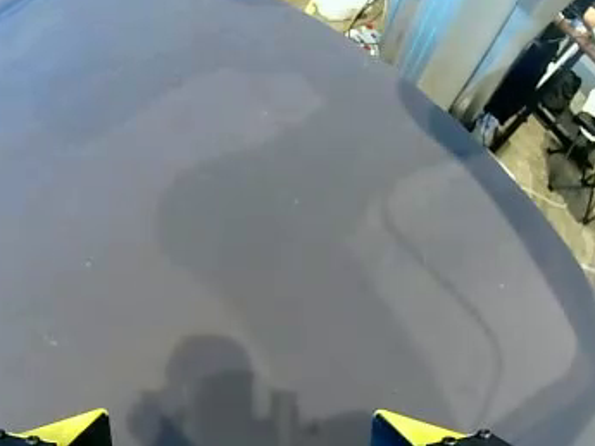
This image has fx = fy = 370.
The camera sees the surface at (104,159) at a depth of 35 centimetres.
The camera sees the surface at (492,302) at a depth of 35 centimetres.
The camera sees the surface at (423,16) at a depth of 65 centimetres.
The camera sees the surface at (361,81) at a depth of 46 centimetres.
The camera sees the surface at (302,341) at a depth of 30 centimetres.
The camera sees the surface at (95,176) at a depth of 33 centimetres.
